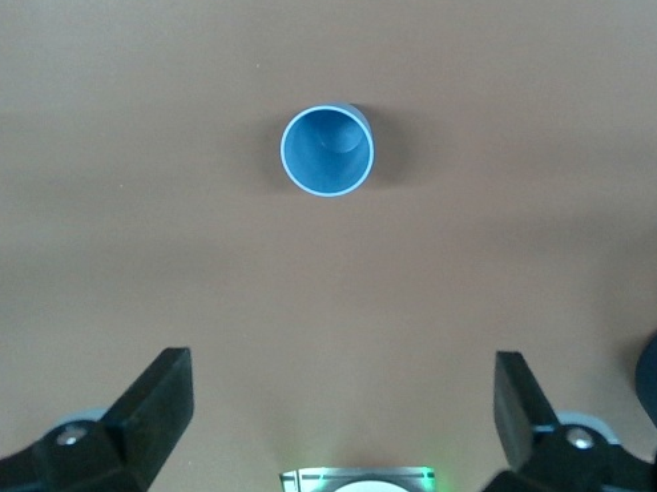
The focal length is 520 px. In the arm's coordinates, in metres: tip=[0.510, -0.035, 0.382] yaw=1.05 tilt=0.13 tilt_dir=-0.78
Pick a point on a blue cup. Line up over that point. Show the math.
Blue cup: at (327, 141)
Going straight down, the gripper lands at: (380, 144)
Gap right in the image ≈ -0.054 m
Gap up in the image ≈ 0.004 m
Image right, in the arm's axes = (cos(yaw), sin(yaw)) = (cos(1.05), sin(1.05)) = (0.498, 0.867)
Image up, in the arm's axes = (-sin(yaw), cos(yaw)) = (-0.867, 0.498)
Move = gap right × image right + gap up × image up = -0.054 × (0.498, 0.867) + 0.004 × (-0.867, 0.498) = (-0.030, -0.045) m
New position = tip + move = (0.510, -0.035) + (-0.030, -0.045) = (0.480, -0.080) m
Distance to move = √((-0.030)² + (-0.045)²) = 0.054 m
Lined up to begin with (within 0.02 m)? 0.054 ≥ 0.02, so no
